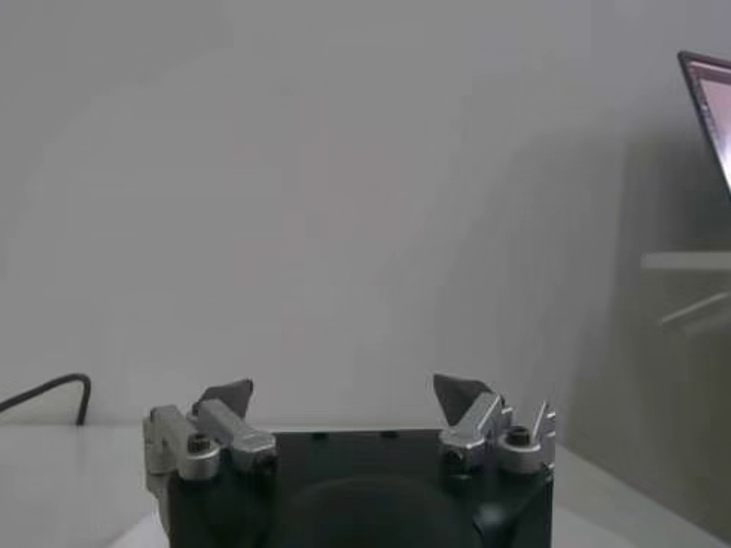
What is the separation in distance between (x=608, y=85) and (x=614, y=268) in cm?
24.1

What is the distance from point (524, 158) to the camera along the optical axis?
2.078ft

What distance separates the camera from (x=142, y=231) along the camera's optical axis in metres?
0.510

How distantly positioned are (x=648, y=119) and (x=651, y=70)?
0.216ft

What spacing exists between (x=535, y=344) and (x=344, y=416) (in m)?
0.264

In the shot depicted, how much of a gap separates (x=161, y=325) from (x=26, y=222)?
6.76 inches

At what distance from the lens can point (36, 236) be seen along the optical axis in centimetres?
48.1

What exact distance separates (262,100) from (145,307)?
0.261 meters

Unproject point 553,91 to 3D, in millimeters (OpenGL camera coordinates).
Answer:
(237, 231, -642)

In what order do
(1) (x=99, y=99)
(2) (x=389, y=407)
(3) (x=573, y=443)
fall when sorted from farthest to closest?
(3) (x=573, y=443) → (2) (x=389, y=407) → (1) (x=99, y=99)

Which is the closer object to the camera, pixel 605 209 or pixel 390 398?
pixel 390 398

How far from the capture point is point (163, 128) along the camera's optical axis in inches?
20.20

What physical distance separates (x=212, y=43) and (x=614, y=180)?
0.534 m

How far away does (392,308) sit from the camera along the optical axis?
588 millimetres

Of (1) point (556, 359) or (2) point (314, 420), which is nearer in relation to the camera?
(2) point (314, 420)

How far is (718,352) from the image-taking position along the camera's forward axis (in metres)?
0.733

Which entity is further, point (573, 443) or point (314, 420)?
point (573, 443)

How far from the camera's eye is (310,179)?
1.830 ft

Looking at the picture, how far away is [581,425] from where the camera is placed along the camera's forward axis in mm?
669

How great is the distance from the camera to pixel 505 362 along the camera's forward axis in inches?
24.93

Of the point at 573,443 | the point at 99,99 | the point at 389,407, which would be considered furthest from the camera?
the point at 573,443

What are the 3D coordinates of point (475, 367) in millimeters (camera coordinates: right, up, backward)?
(137, -116, -622)

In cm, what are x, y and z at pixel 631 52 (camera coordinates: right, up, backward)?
(35.3, 29.4, -67.7)
